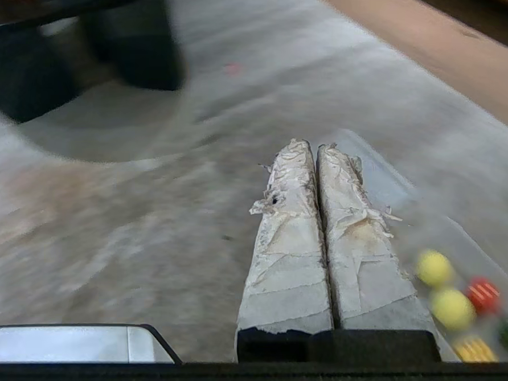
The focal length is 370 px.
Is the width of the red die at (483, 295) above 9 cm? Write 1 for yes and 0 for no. 0
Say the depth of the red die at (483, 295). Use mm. 651
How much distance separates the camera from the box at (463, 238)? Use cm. 77.9
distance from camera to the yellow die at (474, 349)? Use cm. 59.7
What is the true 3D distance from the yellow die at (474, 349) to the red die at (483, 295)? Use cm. 10.1
